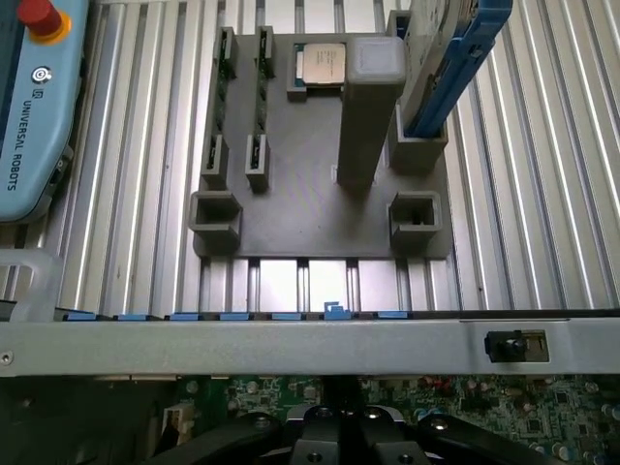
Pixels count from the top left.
Input: Along the viewing direction, how far away is the teach pendant at (34, 108)?
Output: 30.9 cm
Input: Determine whether the grey parts fixture at (310, 208) is positioned farther from the camera than the spot at pixel (425, 339).
Output: yes
Input: What distance separates the CPU chip at (320, 67) from the camera?
Output: 33.5 cm
Input: how far away is the spot at pixel (513, 244) from the camera in this shot
Output: 30.5 cm
